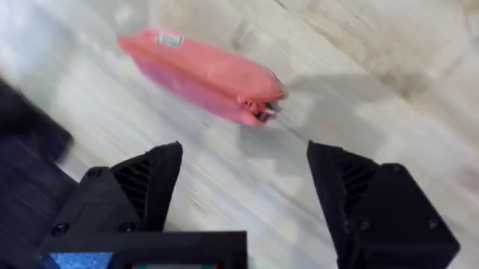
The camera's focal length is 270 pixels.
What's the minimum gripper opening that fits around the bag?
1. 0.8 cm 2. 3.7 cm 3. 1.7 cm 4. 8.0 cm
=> 4
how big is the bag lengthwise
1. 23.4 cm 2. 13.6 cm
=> 1
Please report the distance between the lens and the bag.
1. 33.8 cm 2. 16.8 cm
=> 1
